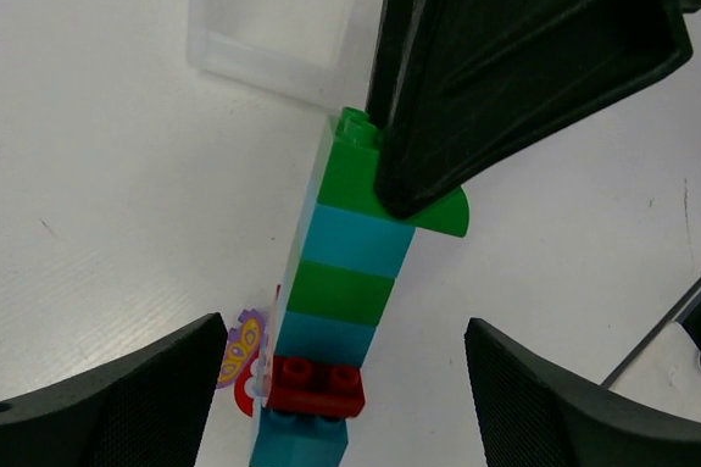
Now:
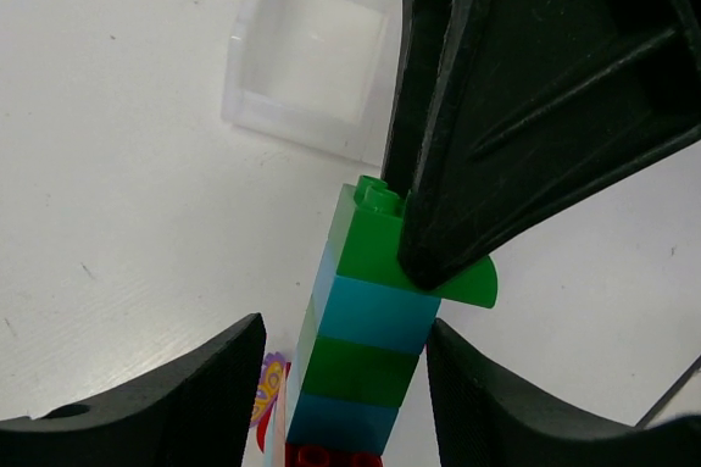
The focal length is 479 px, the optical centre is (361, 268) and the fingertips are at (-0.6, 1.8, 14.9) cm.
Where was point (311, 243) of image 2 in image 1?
[287, 197]
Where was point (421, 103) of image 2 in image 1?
[400, 35]
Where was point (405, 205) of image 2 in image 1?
[382, 138]
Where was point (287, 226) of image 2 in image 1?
[260, 179]
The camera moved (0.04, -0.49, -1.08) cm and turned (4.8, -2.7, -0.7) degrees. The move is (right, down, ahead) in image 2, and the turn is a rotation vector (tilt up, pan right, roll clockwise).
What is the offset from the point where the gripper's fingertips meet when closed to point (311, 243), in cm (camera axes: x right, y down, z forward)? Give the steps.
In image 1: (287, 197)
Lens distortion: small
Without the rotation = (287, 197) rotated by (-4.8, 2.7, 0.7) degrees = (311, 237)
Shift in y = 237 - 243 = -6 px, too small to triangulate
Estimated depth ≈ 40.6 cm
Right of the camera = (x - centre x) · depth / focal length = (311 - 361) · 40.6 / 479 = -4.2 cm
Down from the camera = (y - centre y) · depth / focal length = (243 - 268) · 40.6 / 479 = -2.1 cm
Offset = (right, down, depth) - fingertips = (-4.2, -2.1, 40.6) - (-0.6, 1.8, 14.9) = (-3.6, -3.9, 25.7) cm
Between the fingers? no
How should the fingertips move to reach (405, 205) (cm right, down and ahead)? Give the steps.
In image 1: (382, 138)
Lens distortion: small
Without the rotation = (382, 138) rotated by (-4.8, 2.7, 0.7) degrees = (405, 180)
Shift in y = 180 - 205 = -25 px
Pixels from centre = 180 - 268 = -88 px
Depth = (focal length · move down - pixels from centre · move ahead) / shift = (479 · (-0.49) - (-88) · (-1.08)) / (-25) = (-234.71 - 95.04) / (-25) = -329.75 / (-25) = 13.2 cm
Right of the camera = (x - centre x) · depth / focal length = (405 - 361) · 13.2 / 479 = 1.2 cm
Down from the camera = (y - centre y) · depth / focal length = (205 - 268) · 13.2 / 479 = -1.7 cm
Offset = (right, down, depth) - fingertips = (1.2, -1.7, 13.2) - (-0.6, 1.8, 14.9) = (1.8, -3.5, -1.7) cm
Between the fingers? no
